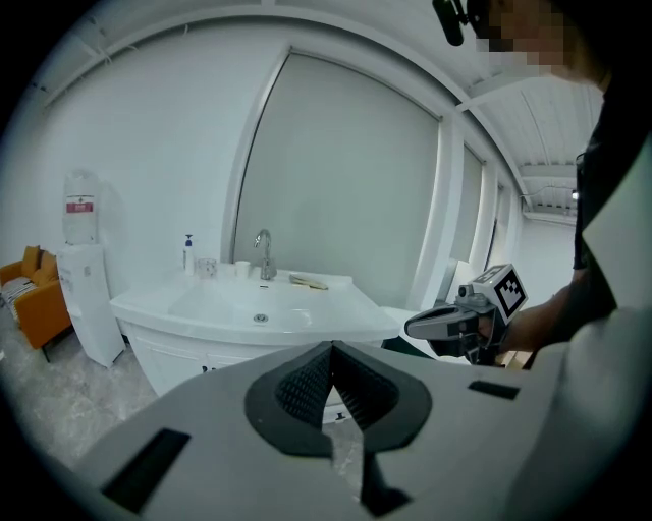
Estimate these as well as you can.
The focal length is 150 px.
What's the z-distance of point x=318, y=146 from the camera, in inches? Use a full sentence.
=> Looking through the camera, point x=318, y=146 is about 34.9 inches away.
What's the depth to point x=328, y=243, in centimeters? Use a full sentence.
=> The distance between the lens and point x=328, y=243 is 106.8 centimeters.
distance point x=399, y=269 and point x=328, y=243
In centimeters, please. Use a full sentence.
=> The real-world distance between point x=399, y=269 and point x=328, y=243 is approximately 70.8 centimeters.
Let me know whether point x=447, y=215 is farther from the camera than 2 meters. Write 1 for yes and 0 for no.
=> 0
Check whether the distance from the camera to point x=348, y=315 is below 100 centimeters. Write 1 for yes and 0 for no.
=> 1
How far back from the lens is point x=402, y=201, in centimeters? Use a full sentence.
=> The distance between the lens and point x=402, y=201 is 115.7 centimeters.
